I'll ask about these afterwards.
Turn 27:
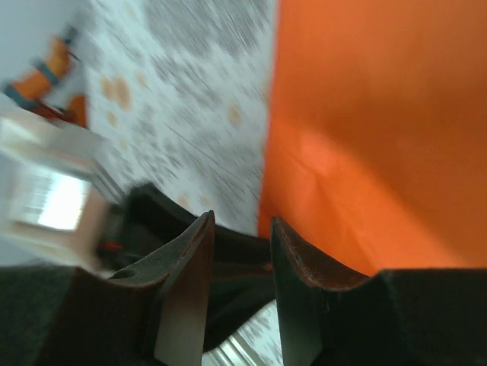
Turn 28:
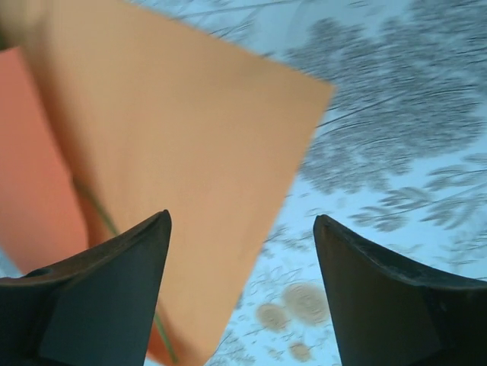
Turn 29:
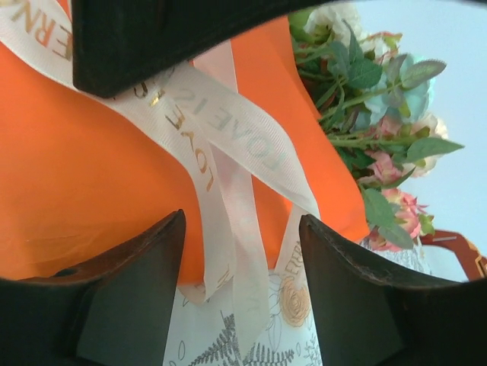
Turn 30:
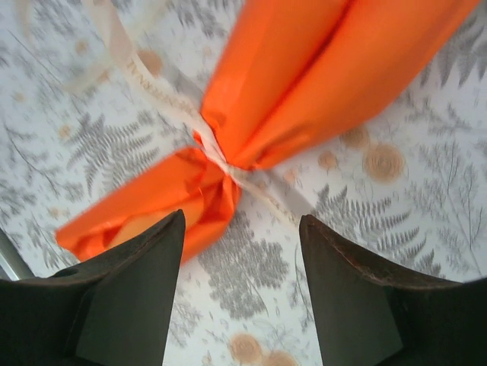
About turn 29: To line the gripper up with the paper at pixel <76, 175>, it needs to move 6.8 centimeters to the left.
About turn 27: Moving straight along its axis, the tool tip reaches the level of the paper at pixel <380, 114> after 4.8 centimeters.
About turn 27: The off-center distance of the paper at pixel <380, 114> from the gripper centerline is 7.4 centimeters to the right.
